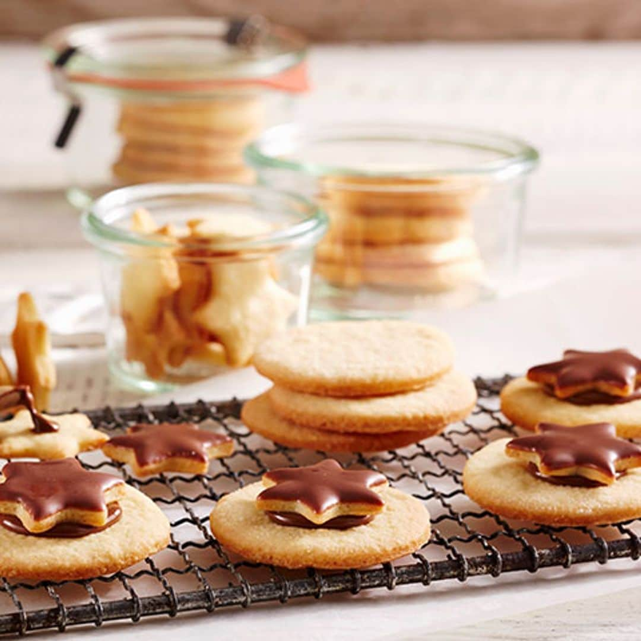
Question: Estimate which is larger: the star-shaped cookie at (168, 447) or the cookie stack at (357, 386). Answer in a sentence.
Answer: Comparing the real dimensions of the star-shaped cookie at (168, 447) and the cookie stack at (357, 386), the bigger is the cookie stack.

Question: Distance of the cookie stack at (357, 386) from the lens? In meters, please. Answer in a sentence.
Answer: Along the camera's viewing axis, the cookie stack at (357, 386) is 0.632 m out.

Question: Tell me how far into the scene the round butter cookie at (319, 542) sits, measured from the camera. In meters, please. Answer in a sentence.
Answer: The picture puts the round butter cookie at (319, 542) at a depth of 0.555 m.

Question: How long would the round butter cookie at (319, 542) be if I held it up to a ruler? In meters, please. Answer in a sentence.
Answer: The physical length of the round butter cookie at (319, 542) comes to roughly 0.059 m.

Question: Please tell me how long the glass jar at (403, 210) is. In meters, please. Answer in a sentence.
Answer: In the real world, the longest dimension of the glass jar at (403, 210) is about 0.109 m.

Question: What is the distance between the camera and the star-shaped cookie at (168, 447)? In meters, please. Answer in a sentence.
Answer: The picture puts the star-shaped cookie at (168, 447) at a depth of 0.621 m.

